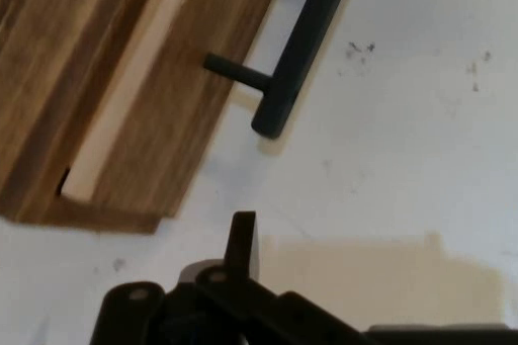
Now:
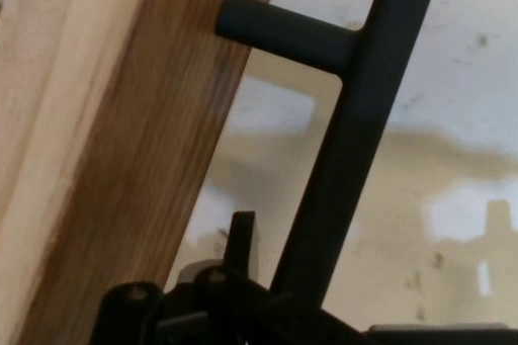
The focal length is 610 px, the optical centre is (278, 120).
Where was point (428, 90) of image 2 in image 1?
out of view
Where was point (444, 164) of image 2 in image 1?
[493, 0]
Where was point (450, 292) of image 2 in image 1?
[493, 73]
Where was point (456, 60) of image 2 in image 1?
out of view
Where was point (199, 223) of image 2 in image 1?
[338, 37]
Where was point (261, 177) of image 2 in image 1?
[377, 11]
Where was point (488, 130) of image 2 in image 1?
out of view
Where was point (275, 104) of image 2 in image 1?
out of view
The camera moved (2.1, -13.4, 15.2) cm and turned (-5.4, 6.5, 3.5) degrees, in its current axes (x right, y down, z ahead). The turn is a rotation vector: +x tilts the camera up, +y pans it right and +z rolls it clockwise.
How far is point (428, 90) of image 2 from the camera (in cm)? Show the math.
In image 1: out of view, so can't triangulate
Depth by eye ≈ 23.5 cm
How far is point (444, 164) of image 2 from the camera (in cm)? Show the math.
In image 1: (493, 0)
Lens distortion: small
With the camera's turn undone = (493, 0) rotated by (5.4, -6.5, -3.5) degrees = (413, -67)
Disparity in y = -67 - 164 = -231 px
Pixels from centre = -67 - 120 = -187 px
Depth = (focal length · move down - pixels from centre · move ahead) / disparity = (610 · (-13.4) - (-187) · 15.2) / (-231) = (-8174 - (-2842.4)) / (-231) = -5331.6 / (-231) = 23.1 cm
